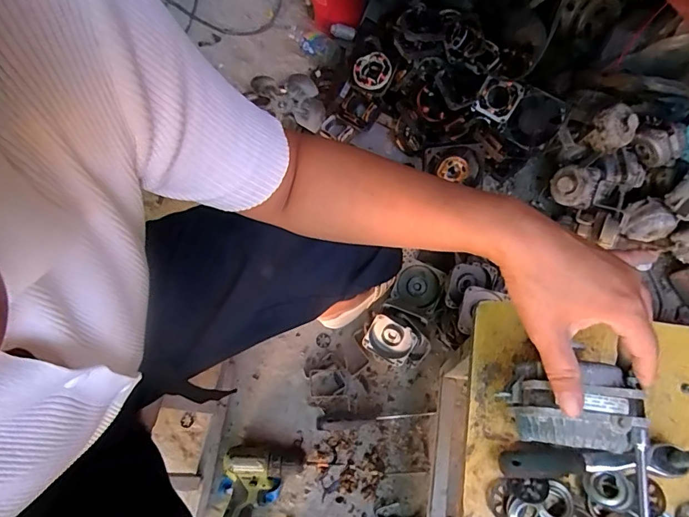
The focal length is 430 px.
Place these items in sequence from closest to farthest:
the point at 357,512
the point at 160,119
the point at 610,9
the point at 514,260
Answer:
the point at 160,119 → the point at 514,260 → the point at 357,512 → the point at 610,9

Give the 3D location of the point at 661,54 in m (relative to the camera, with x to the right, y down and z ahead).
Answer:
(0.648, -0.417, 0.890)

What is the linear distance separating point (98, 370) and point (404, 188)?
0.248 metres

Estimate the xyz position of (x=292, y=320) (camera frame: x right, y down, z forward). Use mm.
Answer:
(-62, 74, 517)

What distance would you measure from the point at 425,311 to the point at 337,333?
0.192 metres

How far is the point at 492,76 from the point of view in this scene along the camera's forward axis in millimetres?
867

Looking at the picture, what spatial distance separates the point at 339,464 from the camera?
783mm

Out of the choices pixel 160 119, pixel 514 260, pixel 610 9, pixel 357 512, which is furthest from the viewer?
pixel 610 9

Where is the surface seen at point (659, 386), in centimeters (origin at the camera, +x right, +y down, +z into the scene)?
(28.6, 11.6, 39.5)

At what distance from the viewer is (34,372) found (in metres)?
0.228

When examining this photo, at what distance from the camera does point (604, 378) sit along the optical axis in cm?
32.4

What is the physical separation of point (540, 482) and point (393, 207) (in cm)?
26.4

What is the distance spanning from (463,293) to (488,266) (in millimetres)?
65

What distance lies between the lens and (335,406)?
0.811m

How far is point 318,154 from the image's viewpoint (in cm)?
36.2

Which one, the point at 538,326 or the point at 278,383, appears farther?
the point at 278,383

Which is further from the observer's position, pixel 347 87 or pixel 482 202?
pixel 347 87

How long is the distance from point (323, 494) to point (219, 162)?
0.690 metres

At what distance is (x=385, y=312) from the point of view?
764 mm

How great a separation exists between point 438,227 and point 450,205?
1.8 centimetres

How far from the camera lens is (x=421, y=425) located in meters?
0.804

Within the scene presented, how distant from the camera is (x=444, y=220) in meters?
0.319

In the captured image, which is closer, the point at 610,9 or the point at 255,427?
the point at 255,427
